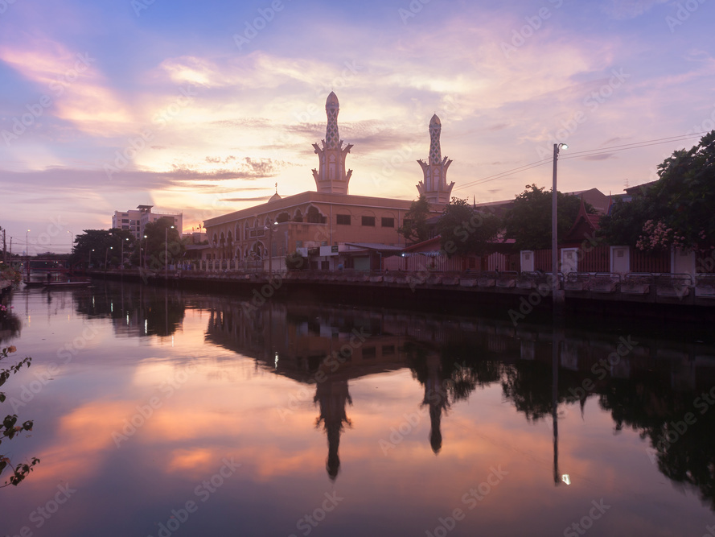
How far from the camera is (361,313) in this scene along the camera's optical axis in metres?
26.6

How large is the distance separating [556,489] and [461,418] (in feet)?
8.94

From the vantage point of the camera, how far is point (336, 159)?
189 ft

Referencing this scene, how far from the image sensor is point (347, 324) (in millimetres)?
21629

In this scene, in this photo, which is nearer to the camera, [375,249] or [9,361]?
[9,361]

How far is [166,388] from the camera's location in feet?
35.3

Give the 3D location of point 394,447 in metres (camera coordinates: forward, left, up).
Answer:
(7.33, -0.51, -2.45)

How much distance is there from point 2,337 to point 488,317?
18.5 m

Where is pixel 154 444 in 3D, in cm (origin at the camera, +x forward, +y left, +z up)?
(748, 282, -245)

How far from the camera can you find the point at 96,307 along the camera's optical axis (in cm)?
3188

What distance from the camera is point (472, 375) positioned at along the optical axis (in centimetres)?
1184

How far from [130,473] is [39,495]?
953mm

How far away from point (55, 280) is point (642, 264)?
8065 centimetres

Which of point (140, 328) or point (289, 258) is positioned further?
point (289, 258)

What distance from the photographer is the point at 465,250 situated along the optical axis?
30356 mm

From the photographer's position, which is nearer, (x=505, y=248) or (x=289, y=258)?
(x=505, y=248)

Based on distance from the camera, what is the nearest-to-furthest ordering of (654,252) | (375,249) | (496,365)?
(496,365) → (654,252) → (375,249)

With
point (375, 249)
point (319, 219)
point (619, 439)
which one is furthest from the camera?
point (319, 219)

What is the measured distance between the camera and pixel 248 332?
19471 mm

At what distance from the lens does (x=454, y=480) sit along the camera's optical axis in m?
6.19

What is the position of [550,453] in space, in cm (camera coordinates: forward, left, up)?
(705, -255, -244)

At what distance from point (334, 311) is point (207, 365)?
1482 centimetres

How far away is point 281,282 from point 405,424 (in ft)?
118
